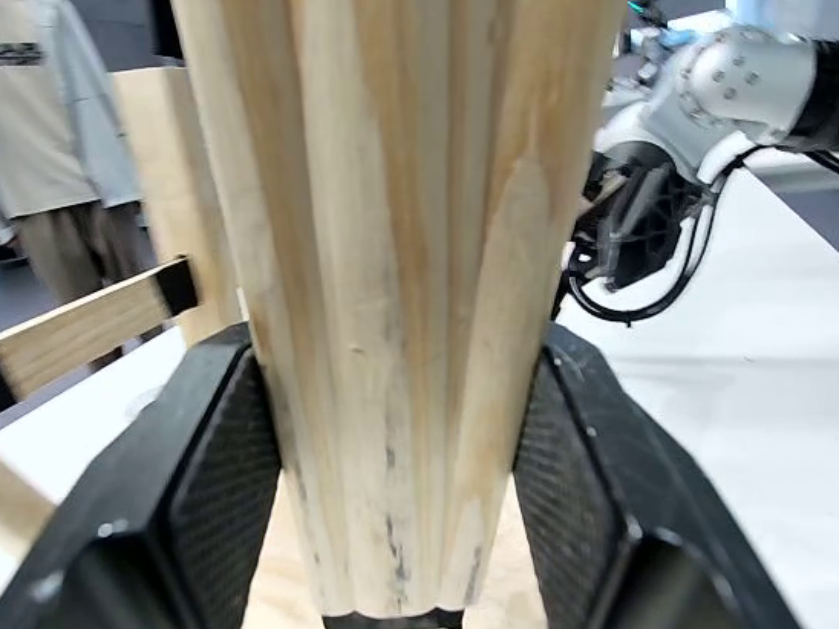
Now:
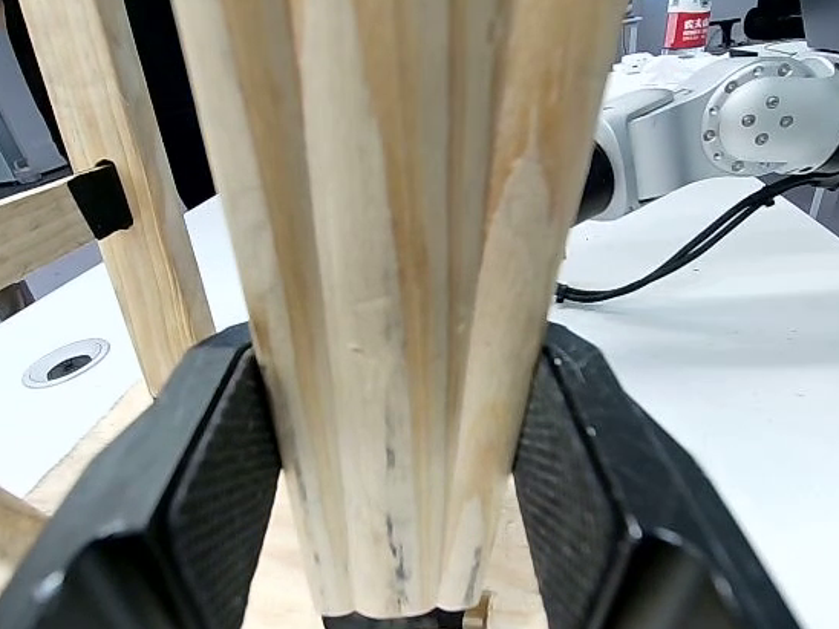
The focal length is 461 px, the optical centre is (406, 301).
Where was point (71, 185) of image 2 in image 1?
[156, 277]
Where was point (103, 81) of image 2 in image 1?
[184, 196]
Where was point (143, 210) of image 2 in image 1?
[209, 293]
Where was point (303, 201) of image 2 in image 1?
moved
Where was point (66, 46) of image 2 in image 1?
[160, 170]
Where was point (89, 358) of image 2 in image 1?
hidden
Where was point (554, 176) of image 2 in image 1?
on the gripper
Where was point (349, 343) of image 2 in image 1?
moved
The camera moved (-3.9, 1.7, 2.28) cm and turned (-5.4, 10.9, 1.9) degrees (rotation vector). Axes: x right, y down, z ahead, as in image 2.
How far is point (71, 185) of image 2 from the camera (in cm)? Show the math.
Match in image 1: (156, 277)
Lens distortion: small
With the camera's turn undone = (156, 277) rotated by (5.4, -10.9, -1.9) degrees = (23, 238)
Disparity in y = 238 - 185 = 53 px
Pixels from centre = 238 - 301 = -63 px
Depth = (focal length · move down - pixels from centre · move ahead) / disparity = (461 · 1.7 - (-63) · 2.28) / 53 = (783.7 - (-143.64)) / 53 = 927.34 / 53 = 17.5 cm
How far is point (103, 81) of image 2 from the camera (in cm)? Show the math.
Match in image 1: (184, 196)
Lens distortion: small
With the camera's turn undone = (184, 196) rotated by (5.4, -10.9, -1.9) degrees = (50, 143)
Disparity in y = 143 - 81 = 62 px
Pixels from centre = 143 - 301 = -158 px
Depth = (focal length · move down - pixels from centre · move ahead) / disparity = (461 · 1.7 - (-158) · 2.28) / 62 = (783.7 - (-360.24)) / 62 = 1143.94 / 62 = 18.5 cm
